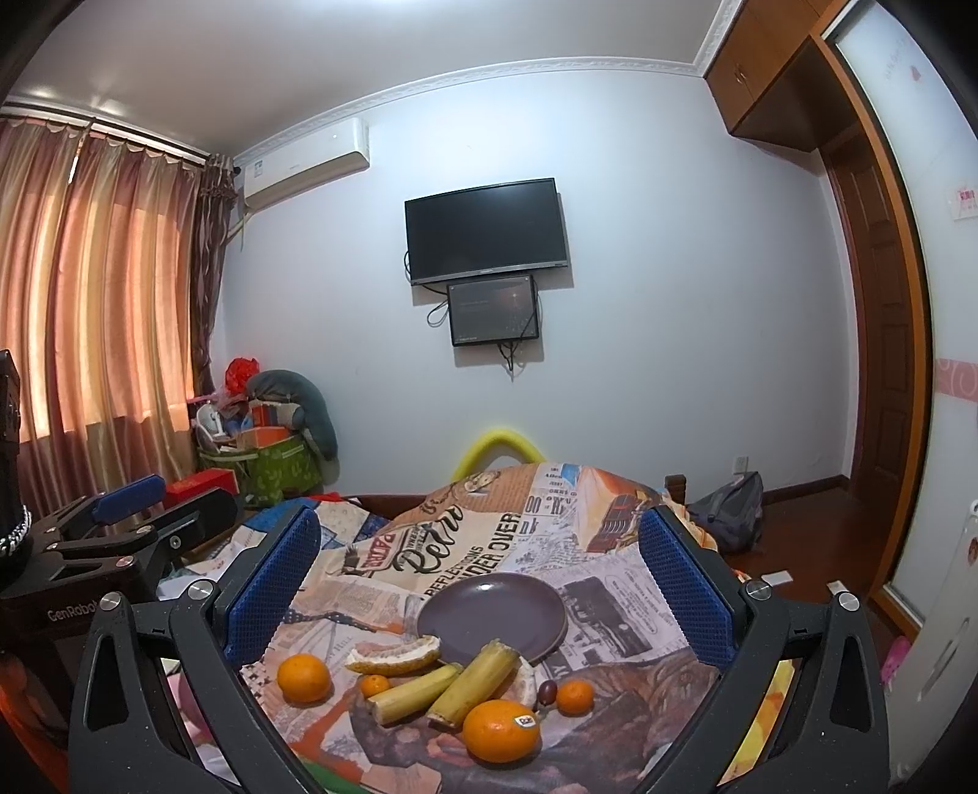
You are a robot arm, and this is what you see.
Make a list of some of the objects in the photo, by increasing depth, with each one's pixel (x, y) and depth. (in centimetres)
1. sugarcane piece: [391, 705], 27.0 cm
2. orange fruit: [574, 697], 27.0 cm
3. orange fruit: [303, 678], 28.6 cm
4. sugarcane piece: [478, 682], 28.8 cm
5. dark red grape: [547, 692], 29.6 cm
6. orange fruit: [371, 685], 30.3 cm
7. dark gray plate: [524, 612], 44.6 cm
8. black television: [517, 226], 155.3 cm
9. green storage bin: [271, 474], 155.5 cm
10. white air conditioner: [340, 149], 155.9 cm

